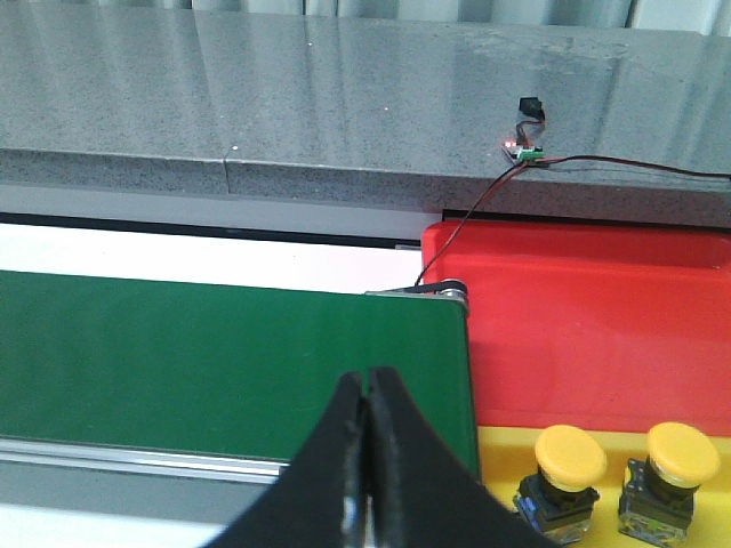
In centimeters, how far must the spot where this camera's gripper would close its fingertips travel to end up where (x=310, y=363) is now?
26.1

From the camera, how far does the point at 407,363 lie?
374 millimetres

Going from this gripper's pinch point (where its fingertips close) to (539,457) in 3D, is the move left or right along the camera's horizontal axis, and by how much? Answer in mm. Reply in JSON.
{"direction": "right", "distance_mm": 95}

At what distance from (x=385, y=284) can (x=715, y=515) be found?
312mm

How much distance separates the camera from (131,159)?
558 mm

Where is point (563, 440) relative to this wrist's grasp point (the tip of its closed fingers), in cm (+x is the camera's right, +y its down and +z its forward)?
(11.0, 6.9, 20.2)

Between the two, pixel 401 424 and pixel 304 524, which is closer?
pixel 304 524

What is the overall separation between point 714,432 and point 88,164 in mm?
595

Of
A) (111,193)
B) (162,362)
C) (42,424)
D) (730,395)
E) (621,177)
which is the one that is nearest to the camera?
(42,424)

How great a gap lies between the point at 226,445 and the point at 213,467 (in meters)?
0.014

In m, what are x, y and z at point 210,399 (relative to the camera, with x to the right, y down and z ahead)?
(-0.093, 0.085, 0.347)

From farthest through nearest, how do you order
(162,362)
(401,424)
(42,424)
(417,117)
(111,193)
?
1. (417,117)
2. (111,193)
3. (162,362)
4. (42,424)
5. (401,424)

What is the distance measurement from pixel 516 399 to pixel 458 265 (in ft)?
0.573

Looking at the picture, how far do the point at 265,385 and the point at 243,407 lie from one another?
0.020m

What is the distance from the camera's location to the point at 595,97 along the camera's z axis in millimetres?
722

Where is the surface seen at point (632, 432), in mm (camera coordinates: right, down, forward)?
(181, 115, 380)

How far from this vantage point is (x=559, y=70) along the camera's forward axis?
0.814m

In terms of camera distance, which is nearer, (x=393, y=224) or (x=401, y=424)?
(x=401, y=424)

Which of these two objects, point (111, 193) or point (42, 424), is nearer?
point (42, 424)

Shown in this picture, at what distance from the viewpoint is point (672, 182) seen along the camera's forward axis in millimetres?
531

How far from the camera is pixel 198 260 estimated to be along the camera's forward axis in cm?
58.0

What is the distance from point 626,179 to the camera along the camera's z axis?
1.753ft

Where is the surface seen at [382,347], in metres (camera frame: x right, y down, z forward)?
(0.014, 0.059, 0.385)

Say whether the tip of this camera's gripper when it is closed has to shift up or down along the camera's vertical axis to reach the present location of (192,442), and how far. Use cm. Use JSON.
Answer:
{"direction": "down", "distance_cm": 7.1}

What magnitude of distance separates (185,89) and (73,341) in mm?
421

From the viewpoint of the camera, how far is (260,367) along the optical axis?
36.9 cm

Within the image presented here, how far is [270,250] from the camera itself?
59.6 cm
